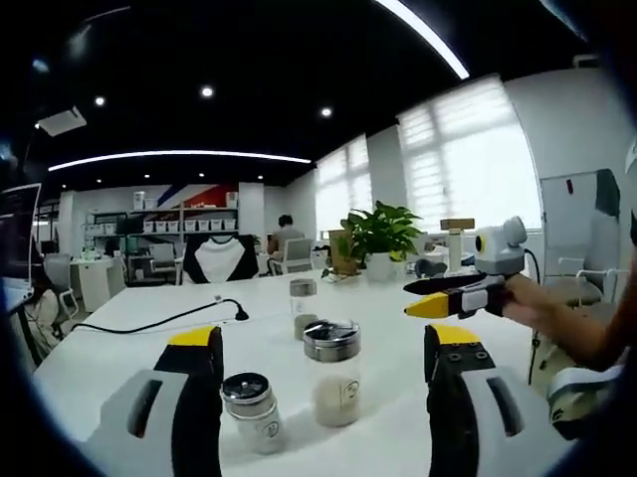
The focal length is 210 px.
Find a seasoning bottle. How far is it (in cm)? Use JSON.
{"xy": [330, 343], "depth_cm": 16.1}
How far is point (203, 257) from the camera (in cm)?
109.5
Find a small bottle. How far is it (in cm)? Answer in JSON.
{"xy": [304, 297], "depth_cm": 39.0}
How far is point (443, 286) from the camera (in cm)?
27.4
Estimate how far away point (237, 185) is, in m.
5.110
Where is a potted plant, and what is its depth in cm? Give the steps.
Location: (383, 233)
Edges: (356, 260), (406, 207)
Apparent size = sqrt((406 - 356)^2 + (260 - 207)^2) = 73 px
Physical size ≈ 33.0 cm
Depth = focal length * physical size / apparent size = 210 * 33.0 / 73 = 94.9 cm
